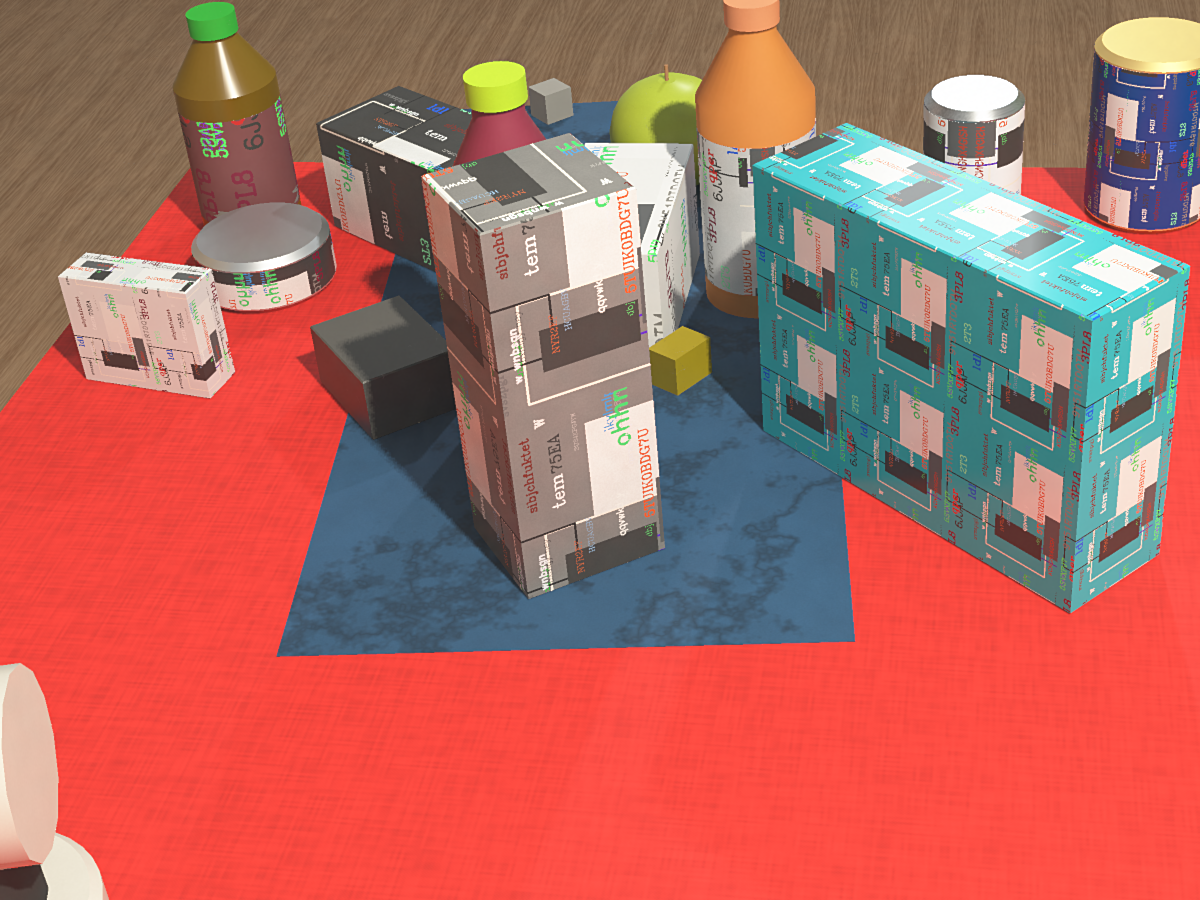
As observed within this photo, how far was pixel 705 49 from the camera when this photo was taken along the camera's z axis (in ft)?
10.479

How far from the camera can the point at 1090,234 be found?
0.830 m

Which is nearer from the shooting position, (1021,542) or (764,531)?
(1021,542)

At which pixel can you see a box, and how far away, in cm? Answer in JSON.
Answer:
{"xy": [970, 357], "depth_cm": 84.4}

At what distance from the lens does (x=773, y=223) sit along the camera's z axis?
3.017 feet

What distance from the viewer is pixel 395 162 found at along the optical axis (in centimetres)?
114.8

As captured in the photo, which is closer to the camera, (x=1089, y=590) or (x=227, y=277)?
(x=1089, y=590)

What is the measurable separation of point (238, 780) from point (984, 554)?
358 millimetres

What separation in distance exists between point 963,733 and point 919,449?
0.153 meters

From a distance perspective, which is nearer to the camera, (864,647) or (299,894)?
(299,894)

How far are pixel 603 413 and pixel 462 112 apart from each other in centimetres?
38.4

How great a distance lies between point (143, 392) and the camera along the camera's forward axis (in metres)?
1.087

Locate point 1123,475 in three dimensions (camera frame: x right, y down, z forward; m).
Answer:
(0.232, 0.011, 0.840)

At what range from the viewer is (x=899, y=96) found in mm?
2980

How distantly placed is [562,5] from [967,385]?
8.787 ft

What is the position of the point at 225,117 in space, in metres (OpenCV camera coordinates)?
(-0.231, -0.205, 1.171)

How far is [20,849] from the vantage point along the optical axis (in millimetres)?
661

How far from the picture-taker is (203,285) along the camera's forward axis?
1051 millimetres
